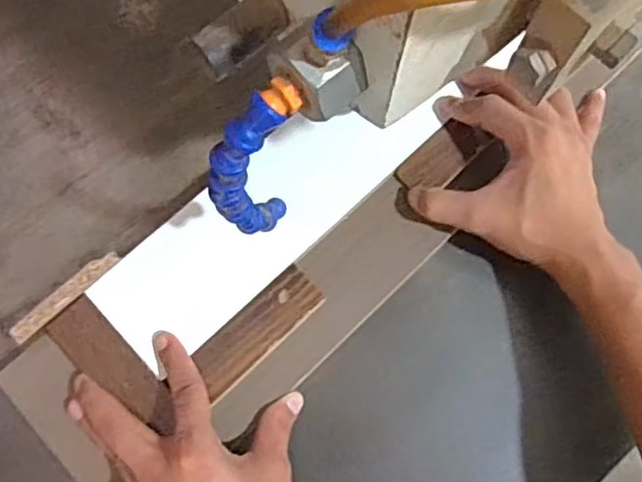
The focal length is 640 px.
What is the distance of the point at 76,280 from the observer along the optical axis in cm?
41.5

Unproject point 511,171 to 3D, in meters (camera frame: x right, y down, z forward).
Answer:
(0.122, -0.045, 0.412)

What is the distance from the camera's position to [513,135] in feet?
1.350

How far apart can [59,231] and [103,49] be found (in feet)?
0.508

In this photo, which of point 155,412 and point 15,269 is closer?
point 155,412

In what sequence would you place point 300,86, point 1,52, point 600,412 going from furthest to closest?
point 1,52
point 600,412
point 300,86

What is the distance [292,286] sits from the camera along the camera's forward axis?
419 mm

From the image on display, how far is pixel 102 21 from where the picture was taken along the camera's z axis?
509 millimetres

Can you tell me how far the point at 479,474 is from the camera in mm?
423

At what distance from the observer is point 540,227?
16.07 inches

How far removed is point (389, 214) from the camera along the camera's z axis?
0.447 m

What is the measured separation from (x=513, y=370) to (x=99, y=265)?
28.8 centimetres

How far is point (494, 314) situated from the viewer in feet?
1.477

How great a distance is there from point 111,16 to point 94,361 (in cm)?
28.2

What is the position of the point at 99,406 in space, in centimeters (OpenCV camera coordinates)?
(-13.5, 10.1, 38.3)

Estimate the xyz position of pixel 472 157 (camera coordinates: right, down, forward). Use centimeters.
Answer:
(10.7, -5.9, 45.2)

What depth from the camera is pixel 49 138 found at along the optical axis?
47.7cm

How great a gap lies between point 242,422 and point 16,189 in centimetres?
24.2

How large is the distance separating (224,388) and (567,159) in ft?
0.860

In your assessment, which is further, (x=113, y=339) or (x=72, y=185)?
(x=72, y=185)

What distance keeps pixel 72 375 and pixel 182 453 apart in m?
0.107

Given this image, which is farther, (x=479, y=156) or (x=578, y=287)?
(x=479, y=156)

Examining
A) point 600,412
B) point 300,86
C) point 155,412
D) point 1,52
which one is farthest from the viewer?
point 1,52
